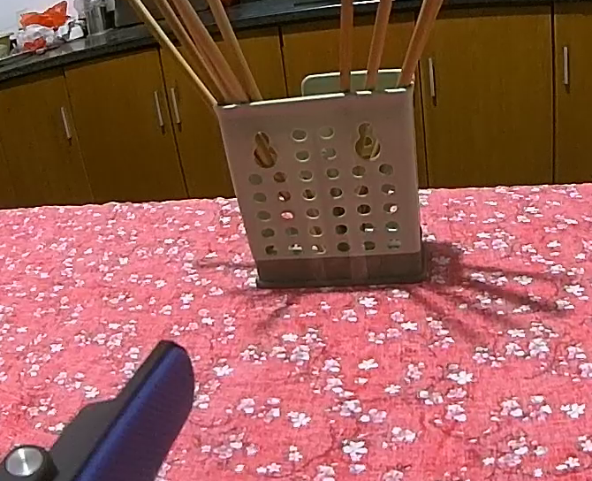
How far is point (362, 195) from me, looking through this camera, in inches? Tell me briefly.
Point (362, 195) appears at a camera distance of 14.3 inches.

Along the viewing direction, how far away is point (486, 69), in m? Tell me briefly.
In camera coordinates, point (486, 69) has a depth of 1.361 meters.

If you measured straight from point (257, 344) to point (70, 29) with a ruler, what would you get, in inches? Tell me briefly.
The Euclidean distance from point (257, 344) to point (70, 29) measures 84.2 inches.

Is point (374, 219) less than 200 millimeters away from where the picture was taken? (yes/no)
no

